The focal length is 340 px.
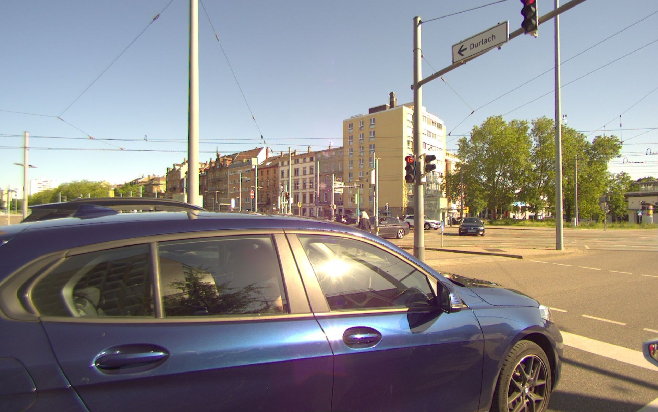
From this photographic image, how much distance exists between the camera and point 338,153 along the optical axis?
260 ft

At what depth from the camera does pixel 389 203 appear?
69366 mm

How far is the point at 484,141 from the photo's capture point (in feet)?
230

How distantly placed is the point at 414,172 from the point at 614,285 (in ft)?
17.6

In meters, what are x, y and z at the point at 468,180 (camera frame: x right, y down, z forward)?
(27.82, -5.49, 68.57)

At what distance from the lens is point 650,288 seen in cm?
696

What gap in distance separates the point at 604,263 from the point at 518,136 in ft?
177

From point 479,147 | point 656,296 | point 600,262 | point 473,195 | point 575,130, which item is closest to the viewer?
point 656,296

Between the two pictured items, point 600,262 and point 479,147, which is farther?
point 479,147

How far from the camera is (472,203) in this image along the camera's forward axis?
59320mm

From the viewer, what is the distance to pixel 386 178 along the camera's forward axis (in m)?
70.0

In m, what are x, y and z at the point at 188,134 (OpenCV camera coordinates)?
(-3.55, -1.78, 8.39)

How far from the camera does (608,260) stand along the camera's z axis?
10967mm

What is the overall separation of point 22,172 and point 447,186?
5985cm

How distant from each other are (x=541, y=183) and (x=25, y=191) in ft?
245

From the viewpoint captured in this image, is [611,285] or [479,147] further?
[479,147]

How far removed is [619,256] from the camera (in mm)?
11996

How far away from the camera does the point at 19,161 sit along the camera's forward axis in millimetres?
24517

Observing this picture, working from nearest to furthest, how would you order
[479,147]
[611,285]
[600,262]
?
[611,285] < [600,262] < [479,147]

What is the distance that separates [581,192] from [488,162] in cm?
1835

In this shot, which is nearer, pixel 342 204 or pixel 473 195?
pixel 473 195

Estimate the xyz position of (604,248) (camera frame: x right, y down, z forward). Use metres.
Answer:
(11.57, 1.62, 14.29)

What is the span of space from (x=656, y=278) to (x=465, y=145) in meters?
67.1
